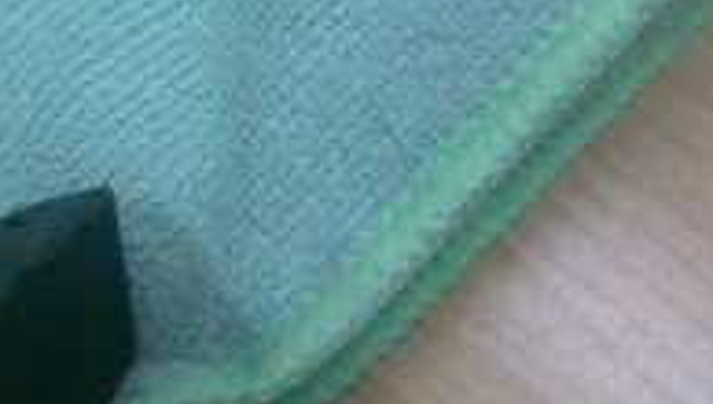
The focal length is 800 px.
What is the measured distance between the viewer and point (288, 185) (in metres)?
0.085

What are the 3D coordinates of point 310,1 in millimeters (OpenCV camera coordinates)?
(-5, -22, 89)

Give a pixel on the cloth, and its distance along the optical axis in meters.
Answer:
[226,45], 0.090 meters

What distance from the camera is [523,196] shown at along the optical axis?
10.1 centimetres

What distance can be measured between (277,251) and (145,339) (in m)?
0.016

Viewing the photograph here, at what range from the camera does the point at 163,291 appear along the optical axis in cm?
8.5

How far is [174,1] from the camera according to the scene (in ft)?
0.305

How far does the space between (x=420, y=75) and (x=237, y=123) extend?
0.067ft

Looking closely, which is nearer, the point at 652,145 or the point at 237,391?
the point at 237,391

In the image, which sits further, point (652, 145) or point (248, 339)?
point (652, 145)

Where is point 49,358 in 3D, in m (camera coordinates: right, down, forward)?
(-0.026, 0.013, 0.072)

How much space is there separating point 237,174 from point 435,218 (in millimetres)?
22

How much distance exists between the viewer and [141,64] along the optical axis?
0.299 ft

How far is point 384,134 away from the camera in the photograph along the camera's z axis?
0.276 feet

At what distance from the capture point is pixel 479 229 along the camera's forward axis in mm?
100

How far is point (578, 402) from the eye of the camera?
94mm

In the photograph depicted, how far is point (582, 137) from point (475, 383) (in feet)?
0.115

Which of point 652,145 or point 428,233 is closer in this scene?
point 428,233
